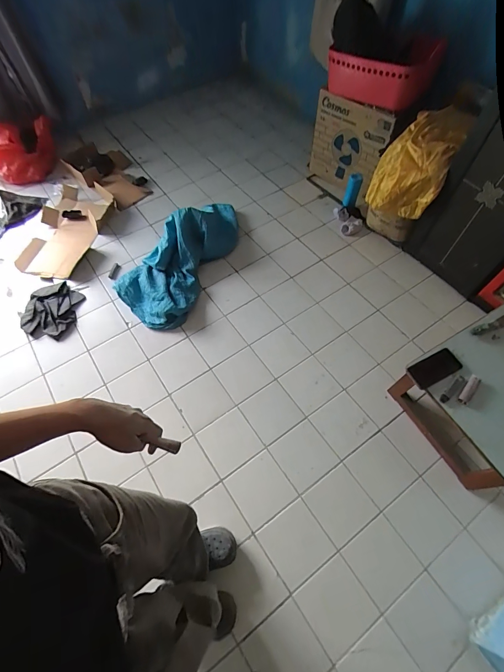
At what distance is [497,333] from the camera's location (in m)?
1.065

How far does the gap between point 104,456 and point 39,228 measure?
1.499 metres

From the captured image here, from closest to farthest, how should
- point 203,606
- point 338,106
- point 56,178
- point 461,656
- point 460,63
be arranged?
point 203,606 → point 461,656 → point 460,63 → point 338,106 → point 56,178

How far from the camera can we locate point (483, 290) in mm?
1478

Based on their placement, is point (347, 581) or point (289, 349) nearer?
point (347, 581)

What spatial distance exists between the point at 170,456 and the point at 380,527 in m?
0.772

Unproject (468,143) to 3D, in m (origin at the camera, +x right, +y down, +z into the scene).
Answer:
(0.838, -0.746, 1.281)

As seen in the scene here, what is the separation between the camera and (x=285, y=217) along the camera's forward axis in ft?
6.446

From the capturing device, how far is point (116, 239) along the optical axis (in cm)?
190.5

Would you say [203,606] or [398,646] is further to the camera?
[398,646]

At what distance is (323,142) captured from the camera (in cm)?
194.0

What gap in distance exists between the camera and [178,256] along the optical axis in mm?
1671

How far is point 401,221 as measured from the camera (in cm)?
166.6

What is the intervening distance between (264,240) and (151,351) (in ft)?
2.787

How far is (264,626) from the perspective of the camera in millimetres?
989

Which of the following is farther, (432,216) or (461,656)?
(432,216)

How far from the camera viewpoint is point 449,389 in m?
0.981

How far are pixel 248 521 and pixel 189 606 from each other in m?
0.516

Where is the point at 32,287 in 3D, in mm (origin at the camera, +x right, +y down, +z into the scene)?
(-1142, -254, 1724)

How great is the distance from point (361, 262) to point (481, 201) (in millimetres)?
548

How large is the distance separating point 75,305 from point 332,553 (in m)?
1.515

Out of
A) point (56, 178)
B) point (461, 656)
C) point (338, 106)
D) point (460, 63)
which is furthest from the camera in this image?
point (56, 178)

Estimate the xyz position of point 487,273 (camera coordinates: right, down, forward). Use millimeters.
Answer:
(1022, -270, 1438)
